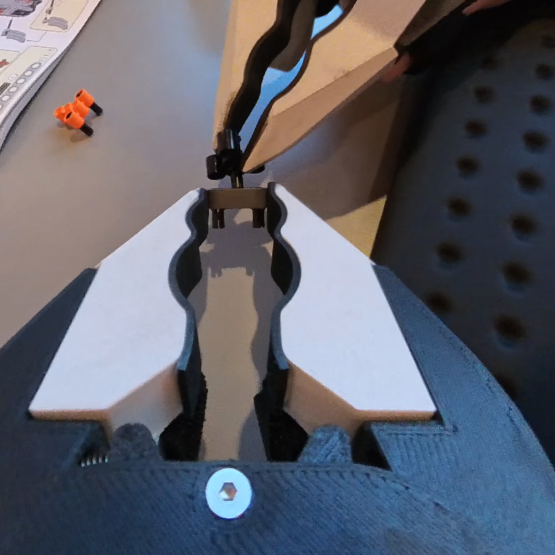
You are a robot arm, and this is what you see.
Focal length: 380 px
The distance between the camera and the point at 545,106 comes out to 177 mm.
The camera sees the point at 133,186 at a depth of 197 mm.
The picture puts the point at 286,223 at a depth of 110 mm.
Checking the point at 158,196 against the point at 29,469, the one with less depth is the point at 29,469.
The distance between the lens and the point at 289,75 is 219 mm.
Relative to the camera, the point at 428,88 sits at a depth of 194 mm.
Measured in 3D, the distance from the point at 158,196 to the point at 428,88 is 151 mm.
